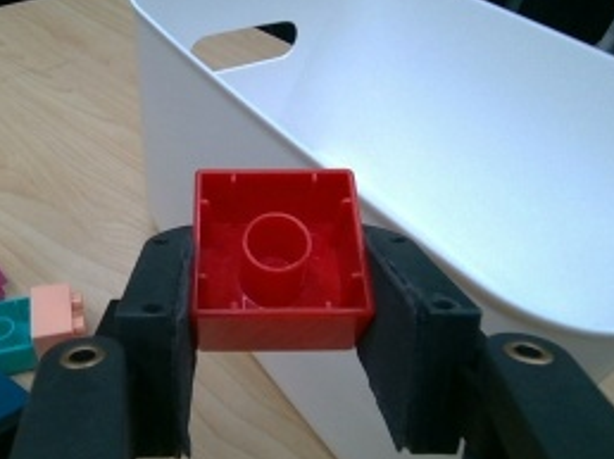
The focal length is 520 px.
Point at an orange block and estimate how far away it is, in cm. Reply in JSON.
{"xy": [55, 319], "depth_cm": 24.7}
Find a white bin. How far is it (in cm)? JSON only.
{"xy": [543, 160], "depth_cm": 27.3}
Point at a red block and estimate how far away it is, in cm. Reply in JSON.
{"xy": [279, 284], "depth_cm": 9.1}
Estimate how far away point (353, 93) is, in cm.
36.0
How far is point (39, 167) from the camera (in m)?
0.376
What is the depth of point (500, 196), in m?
0.299
